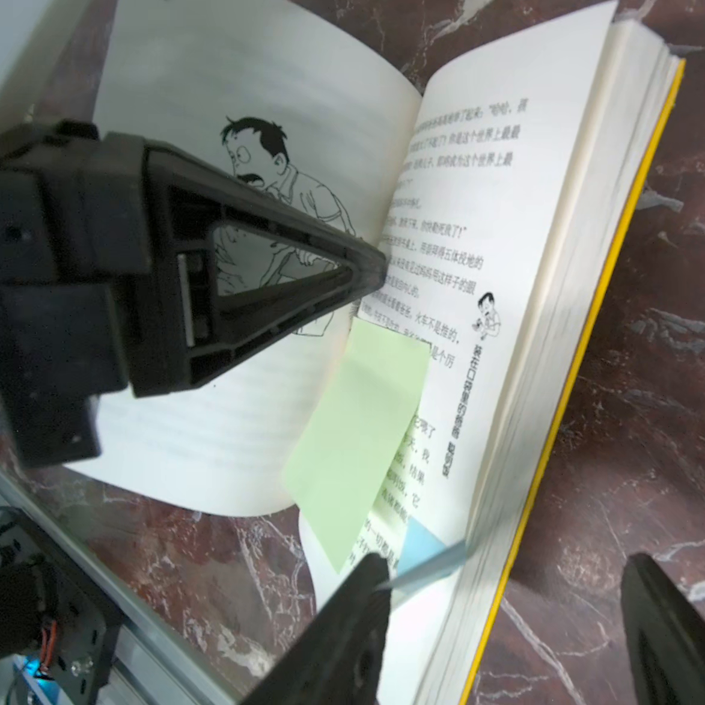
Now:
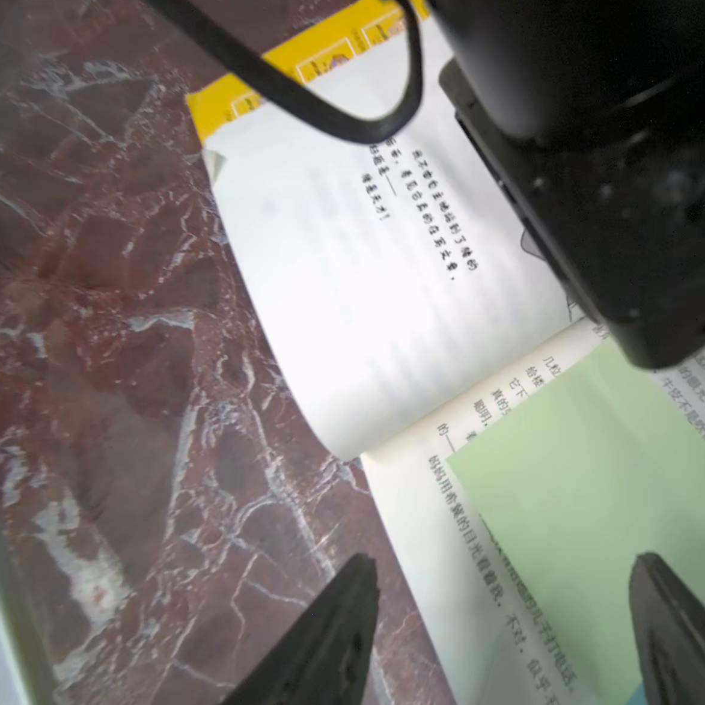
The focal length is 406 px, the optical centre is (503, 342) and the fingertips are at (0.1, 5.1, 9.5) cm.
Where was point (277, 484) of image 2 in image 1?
[298, 552]
